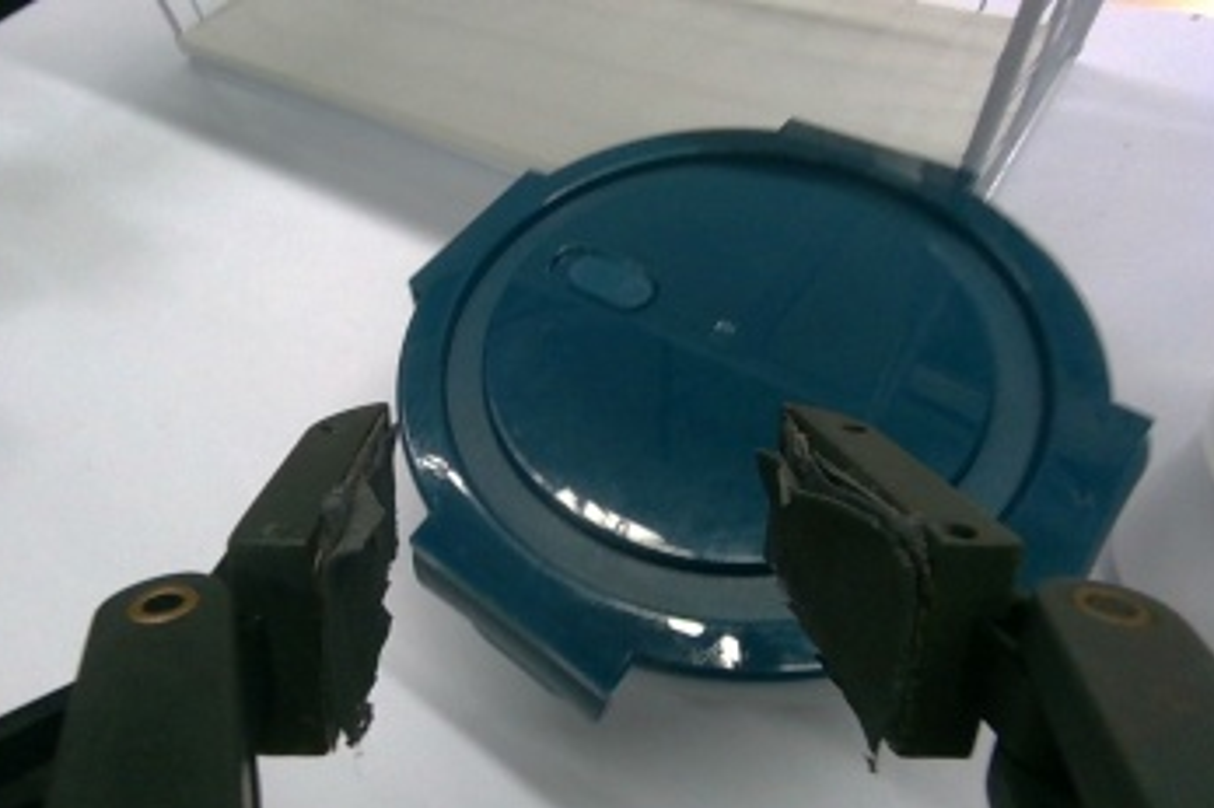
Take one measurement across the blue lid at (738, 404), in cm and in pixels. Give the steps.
Actual span ≈ 14.5 cm
Edges: (409, 460), (1096, 344)
Span in pixels = √((1096 − 409)² + (460 − 344)²) = 697 px
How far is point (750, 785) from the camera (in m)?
0.19
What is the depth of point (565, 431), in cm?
16.3
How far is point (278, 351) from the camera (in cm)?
28.9
